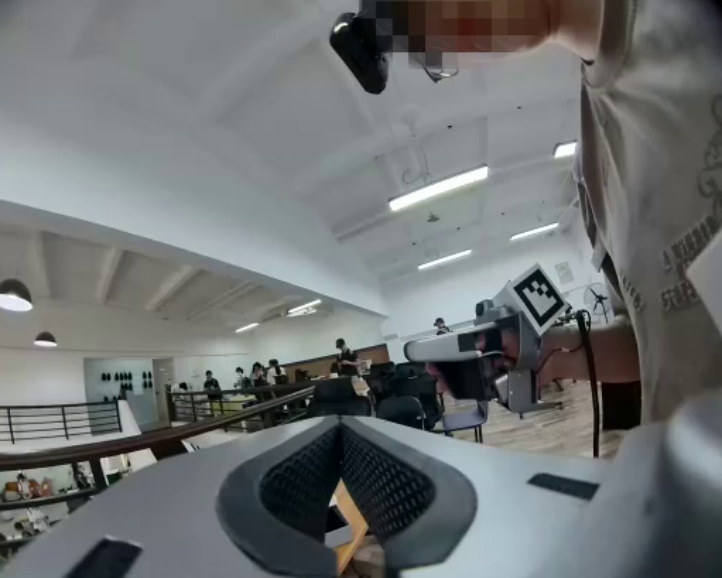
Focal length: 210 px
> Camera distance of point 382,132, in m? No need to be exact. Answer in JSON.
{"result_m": 2.3}
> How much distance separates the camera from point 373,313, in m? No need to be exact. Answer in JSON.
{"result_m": 4.7}
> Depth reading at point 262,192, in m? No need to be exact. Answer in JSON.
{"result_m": 2.2}
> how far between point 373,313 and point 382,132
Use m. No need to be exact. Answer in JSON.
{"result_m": 3.4}
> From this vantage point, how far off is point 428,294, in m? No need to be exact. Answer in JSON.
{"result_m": 5.7}
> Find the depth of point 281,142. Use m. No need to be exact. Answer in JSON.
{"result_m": 2.1}
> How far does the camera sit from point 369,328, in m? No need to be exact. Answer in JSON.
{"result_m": 5.9}
